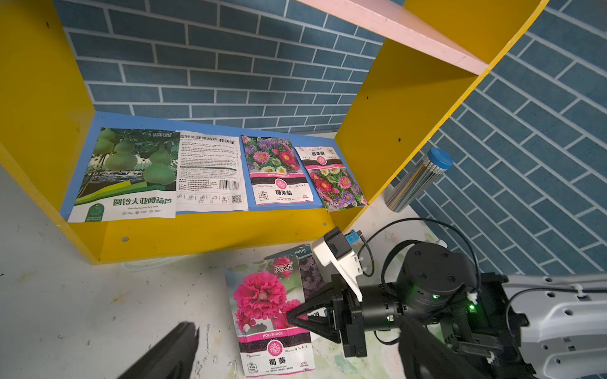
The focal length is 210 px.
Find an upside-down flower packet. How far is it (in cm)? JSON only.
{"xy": [331, 178], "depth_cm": 46.6}
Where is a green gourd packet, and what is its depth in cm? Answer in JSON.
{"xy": [128, 171], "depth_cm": 31.0}
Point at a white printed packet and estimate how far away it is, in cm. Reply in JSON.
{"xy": [209, 171], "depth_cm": 36.0}
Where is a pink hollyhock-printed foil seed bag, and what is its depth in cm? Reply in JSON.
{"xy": [267, 308], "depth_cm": 32.1}
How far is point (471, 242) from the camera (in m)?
0.68
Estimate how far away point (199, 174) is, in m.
0.35
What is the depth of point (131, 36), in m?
0.39
